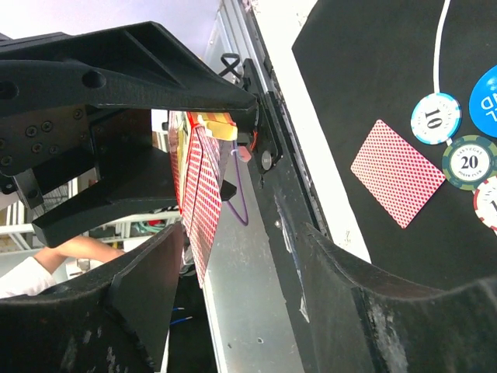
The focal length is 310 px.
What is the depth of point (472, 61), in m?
0.215
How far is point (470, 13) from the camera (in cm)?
21.4
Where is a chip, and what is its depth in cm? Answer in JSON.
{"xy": [436, 120], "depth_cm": 23.9}
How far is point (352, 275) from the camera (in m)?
0.082
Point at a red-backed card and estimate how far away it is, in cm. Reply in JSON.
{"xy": [394, 171], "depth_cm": 28.0}
